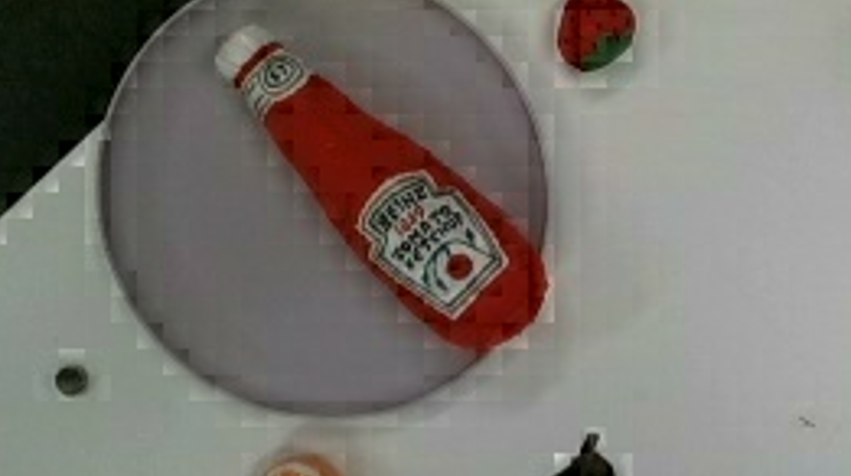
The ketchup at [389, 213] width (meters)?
0.056 m
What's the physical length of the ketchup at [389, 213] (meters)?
0.211 m
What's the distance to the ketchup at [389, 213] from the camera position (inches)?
19.5 in
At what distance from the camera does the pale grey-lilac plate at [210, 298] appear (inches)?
21.2 in
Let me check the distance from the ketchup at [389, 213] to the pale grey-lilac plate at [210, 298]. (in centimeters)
11.8 cm
